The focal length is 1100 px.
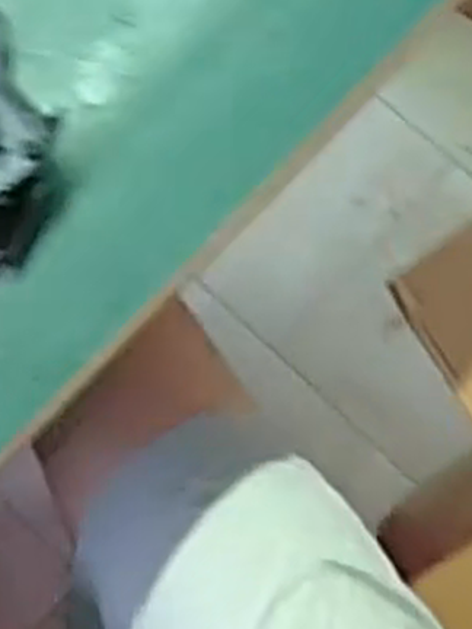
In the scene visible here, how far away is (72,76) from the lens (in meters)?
0.416

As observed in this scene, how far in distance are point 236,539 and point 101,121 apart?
22.1 cm

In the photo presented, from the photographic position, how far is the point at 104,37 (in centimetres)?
42.3

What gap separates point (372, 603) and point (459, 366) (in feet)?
0.768

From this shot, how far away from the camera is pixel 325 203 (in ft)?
3.918

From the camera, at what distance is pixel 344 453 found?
1140mm

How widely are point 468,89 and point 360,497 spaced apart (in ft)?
1.472

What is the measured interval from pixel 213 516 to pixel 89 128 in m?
0.212

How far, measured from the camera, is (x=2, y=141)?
37.9cm

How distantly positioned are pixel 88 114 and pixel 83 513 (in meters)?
0.245

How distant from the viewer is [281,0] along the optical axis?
434mm

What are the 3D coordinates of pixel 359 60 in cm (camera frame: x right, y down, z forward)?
(4.9, -10.1, 43.2)

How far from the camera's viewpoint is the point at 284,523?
21.07 inches

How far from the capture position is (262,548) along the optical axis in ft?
1.743

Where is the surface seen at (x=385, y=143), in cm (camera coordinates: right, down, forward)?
(16.3, -18.9, 120.8)

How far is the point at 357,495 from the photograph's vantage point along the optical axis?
3.704ft

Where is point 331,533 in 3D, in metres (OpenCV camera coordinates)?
(0.044, 0.102, 0.540)
